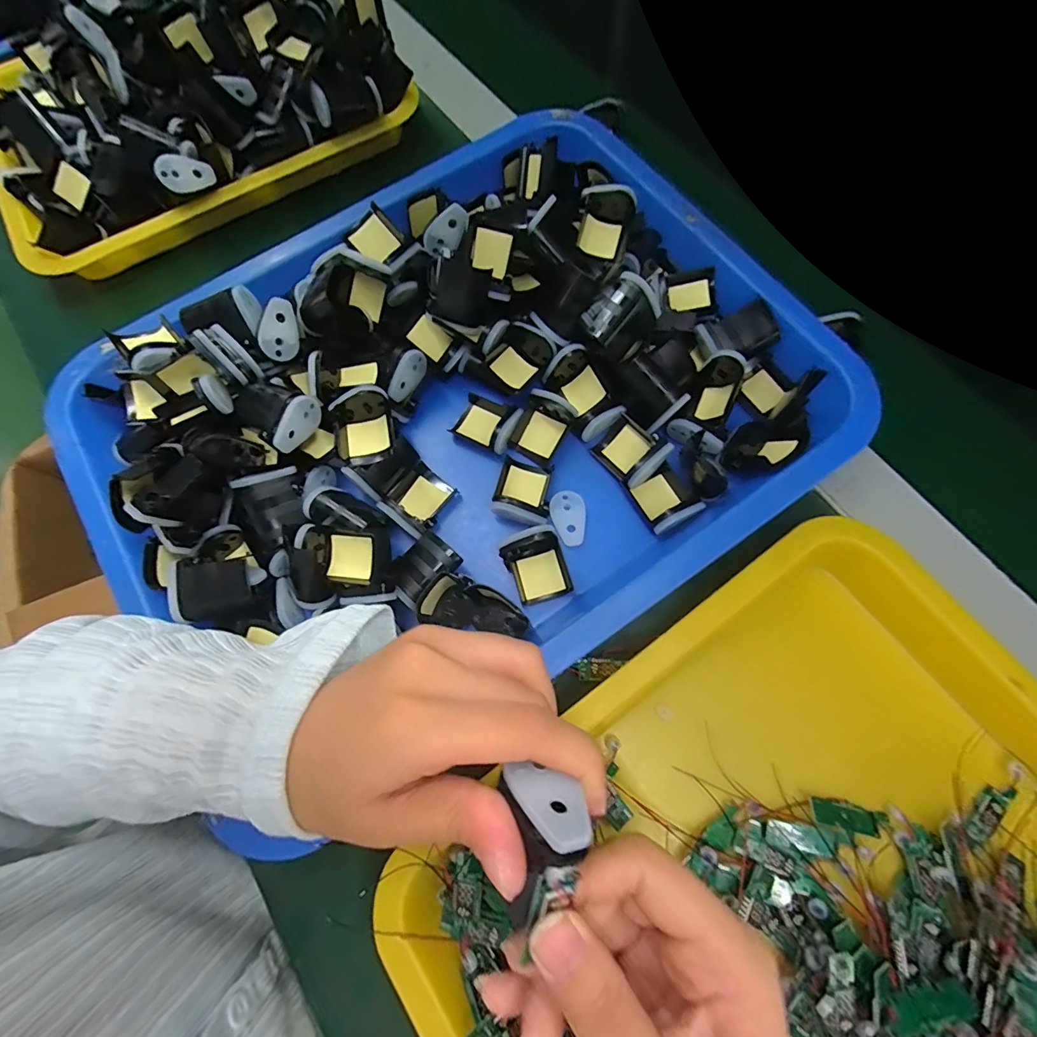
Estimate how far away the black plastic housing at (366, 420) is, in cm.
27.4
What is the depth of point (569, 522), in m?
0.282
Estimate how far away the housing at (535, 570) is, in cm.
26.9
